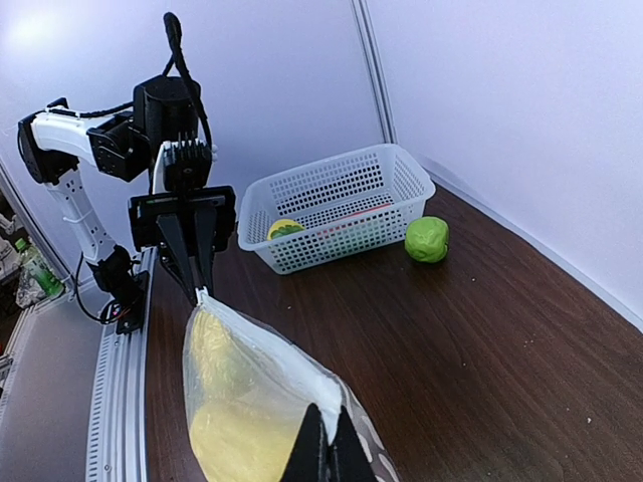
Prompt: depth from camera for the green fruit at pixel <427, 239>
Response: 515 mm.

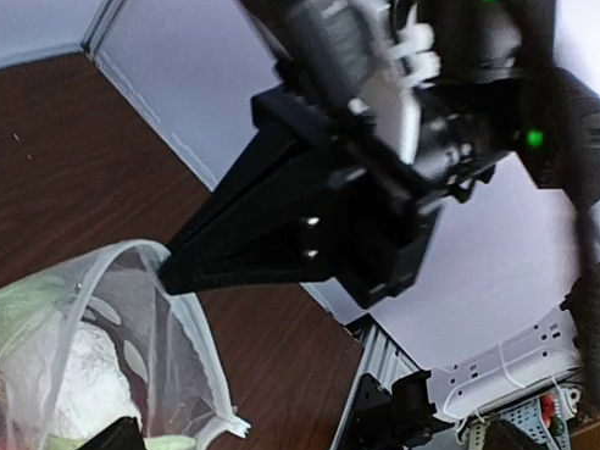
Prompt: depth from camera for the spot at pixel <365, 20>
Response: 108 mm.

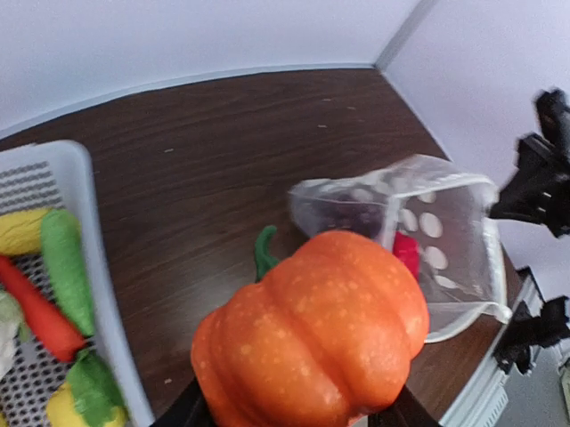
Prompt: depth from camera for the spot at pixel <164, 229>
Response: 350 mm.

